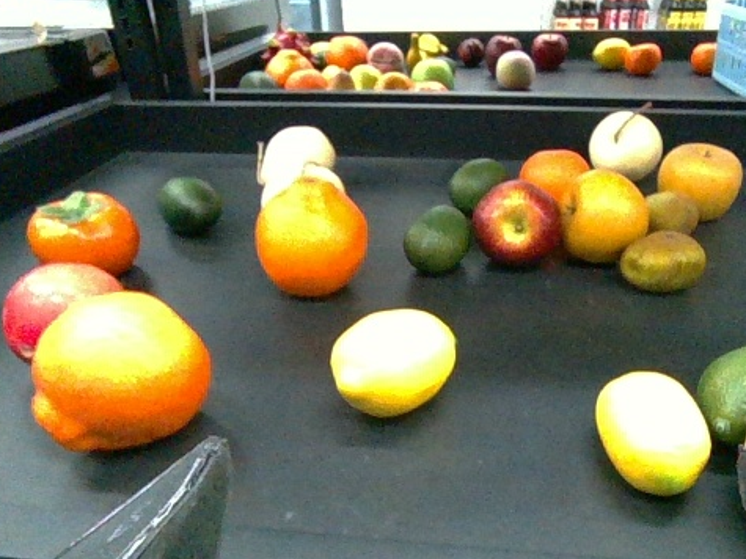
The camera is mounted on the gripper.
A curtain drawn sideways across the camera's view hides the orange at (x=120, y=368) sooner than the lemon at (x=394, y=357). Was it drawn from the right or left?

left

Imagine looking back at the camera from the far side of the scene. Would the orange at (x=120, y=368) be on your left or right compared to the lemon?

right

